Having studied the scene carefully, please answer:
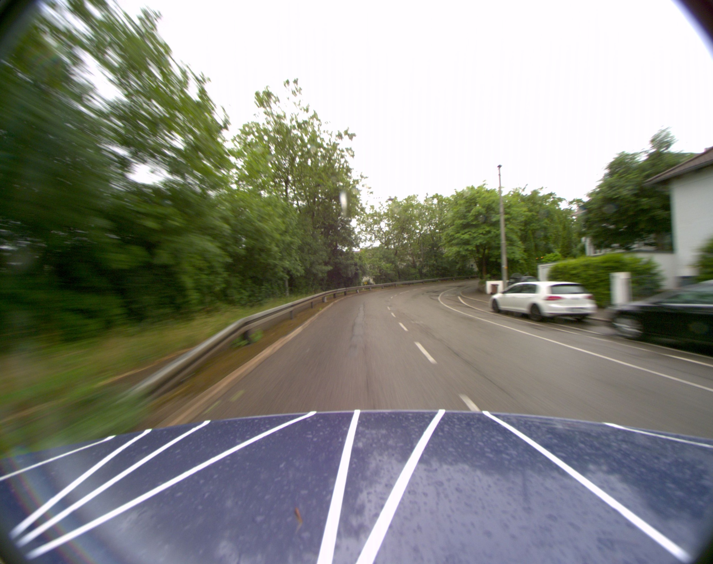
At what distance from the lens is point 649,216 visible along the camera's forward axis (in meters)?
18.2

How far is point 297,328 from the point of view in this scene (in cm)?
839

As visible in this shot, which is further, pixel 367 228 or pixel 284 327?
pixel 367 228

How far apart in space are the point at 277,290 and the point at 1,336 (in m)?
13.1

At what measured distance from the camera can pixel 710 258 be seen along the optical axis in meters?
7.50

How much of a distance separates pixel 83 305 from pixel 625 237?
104ft

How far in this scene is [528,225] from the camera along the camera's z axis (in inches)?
1388

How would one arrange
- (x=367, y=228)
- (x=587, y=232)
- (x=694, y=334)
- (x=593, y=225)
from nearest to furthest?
(x=694, y=334)
(x=593, y=225)
(x=587, y=232)
(x=367, y=228)

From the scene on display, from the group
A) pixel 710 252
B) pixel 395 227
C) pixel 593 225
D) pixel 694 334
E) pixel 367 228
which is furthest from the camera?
pixel 367 228

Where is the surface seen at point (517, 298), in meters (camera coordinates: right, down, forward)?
(6.47, 0.56, 10.15)

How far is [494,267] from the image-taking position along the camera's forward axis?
24.7 meters

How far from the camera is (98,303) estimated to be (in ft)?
19.5

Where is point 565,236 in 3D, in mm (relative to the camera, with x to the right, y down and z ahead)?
(24572, -5661, 29629)

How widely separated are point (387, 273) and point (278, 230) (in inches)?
1205

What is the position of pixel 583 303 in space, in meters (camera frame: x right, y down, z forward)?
(7.53, 0.63, 8.38)

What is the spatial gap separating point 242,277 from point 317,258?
337 inches

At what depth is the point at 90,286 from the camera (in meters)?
5.41

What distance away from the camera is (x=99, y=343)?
592 cm

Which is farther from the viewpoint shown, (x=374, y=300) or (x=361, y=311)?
(x=374, y=300)

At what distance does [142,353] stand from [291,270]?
12.3 meters

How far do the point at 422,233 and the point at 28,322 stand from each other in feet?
150

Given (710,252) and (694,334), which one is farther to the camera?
(710,252)

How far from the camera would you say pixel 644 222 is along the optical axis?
60.3 feet
